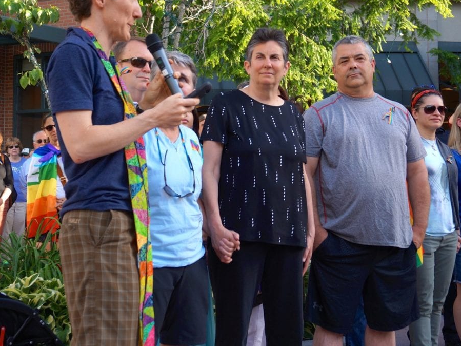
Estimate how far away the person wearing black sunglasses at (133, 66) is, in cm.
366.2
